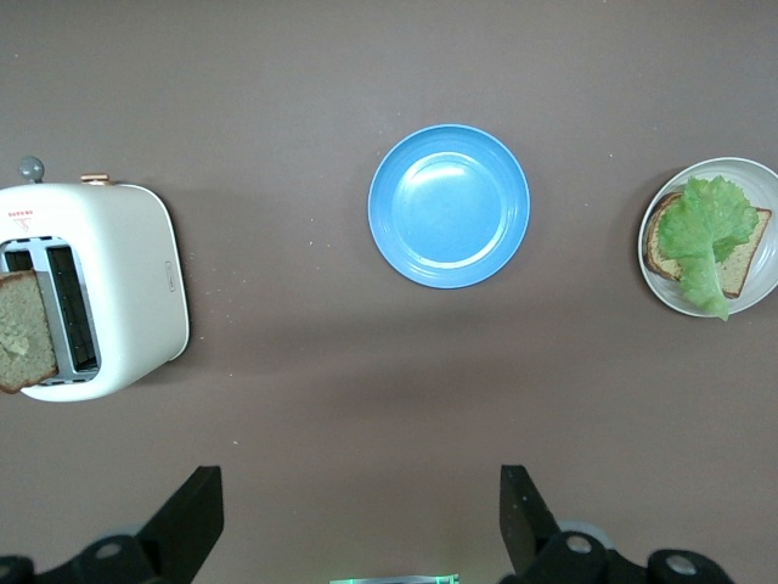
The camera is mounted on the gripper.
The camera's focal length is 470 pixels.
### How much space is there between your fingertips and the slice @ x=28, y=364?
Approx. 17.4 in.

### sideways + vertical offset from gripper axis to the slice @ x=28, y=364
Left by 13.4 in and down by 1.1 in.

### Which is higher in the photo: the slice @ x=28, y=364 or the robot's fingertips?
The slice @ x=28, y=364.

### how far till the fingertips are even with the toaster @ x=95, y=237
Approx. 11.9 in.

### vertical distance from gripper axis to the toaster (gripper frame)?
Up by 3.7 in.

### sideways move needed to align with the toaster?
Left by 11.1 in.

